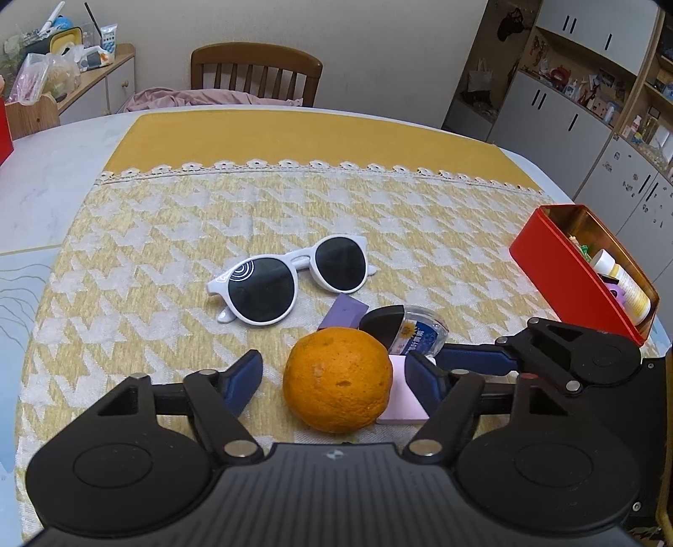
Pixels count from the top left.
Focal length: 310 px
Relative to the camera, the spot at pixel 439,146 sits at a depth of 18 in.
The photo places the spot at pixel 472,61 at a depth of 90 in.
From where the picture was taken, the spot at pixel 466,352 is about 7 in away.
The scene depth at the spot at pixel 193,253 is 9 in.
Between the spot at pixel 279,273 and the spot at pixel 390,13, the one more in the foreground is the spot at pixel 279,273.
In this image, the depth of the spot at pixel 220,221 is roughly 10 in.
